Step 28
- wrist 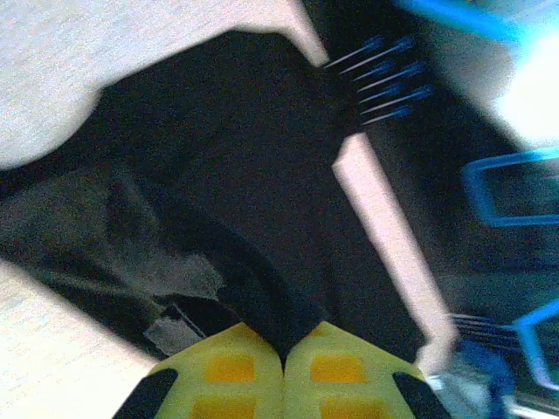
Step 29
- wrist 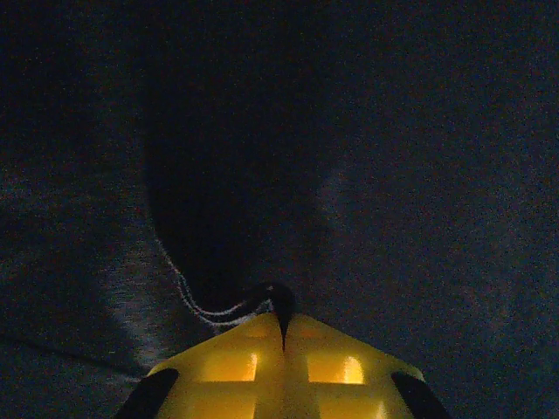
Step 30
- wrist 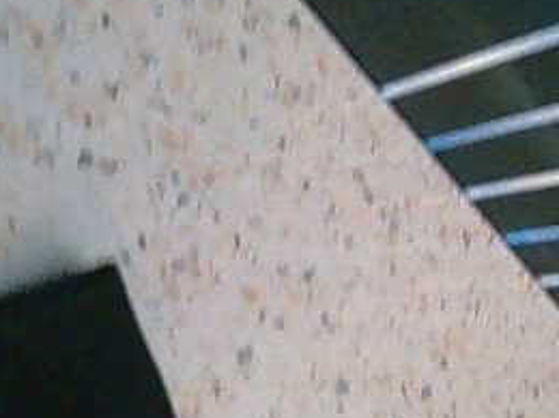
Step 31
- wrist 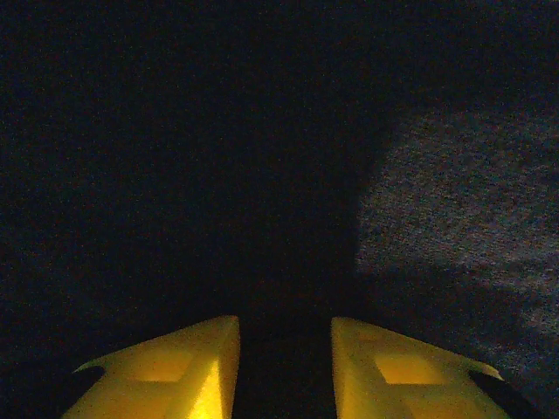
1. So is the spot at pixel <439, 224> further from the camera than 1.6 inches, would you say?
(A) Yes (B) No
A
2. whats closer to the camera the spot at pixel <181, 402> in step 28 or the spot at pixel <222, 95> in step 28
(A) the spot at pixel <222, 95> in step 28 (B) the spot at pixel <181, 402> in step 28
B
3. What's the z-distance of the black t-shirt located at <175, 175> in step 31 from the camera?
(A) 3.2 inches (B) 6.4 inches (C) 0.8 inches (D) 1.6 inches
A
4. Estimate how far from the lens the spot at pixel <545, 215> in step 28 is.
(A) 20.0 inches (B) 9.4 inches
A
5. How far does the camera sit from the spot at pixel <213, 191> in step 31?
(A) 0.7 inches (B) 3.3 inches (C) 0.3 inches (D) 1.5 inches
B
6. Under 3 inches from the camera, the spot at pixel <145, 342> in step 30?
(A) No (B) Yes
A
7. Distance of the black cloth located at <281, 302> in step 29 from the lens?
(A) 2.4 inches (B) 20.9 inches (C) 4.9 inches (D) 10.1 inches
C
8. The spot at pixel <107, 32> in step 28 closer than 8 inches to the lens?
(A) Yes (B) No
B
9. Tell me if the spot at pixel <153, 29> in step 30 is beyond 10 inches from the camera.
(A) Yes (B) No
B
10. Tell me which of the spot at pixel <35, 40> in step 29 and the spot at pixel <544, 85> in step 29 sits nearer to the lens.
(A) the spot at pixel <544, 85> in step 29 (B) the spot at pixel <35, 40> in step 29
B
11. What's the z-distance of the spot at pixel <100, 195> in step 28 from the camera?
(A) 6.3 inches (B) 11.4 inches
B
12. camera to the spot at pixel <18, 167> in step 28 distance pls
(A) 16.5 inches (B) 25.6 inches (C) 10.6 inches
C
